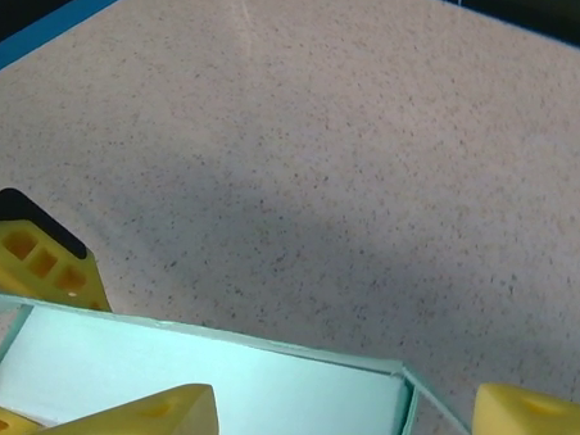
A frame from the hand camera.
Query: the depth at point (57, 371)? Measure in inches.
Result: 7.2
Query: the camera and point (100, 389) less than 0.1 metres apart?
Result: no
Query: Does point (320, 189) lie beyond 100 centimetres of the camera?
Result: no
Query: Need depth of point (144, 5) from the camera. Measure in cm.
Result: 65.7
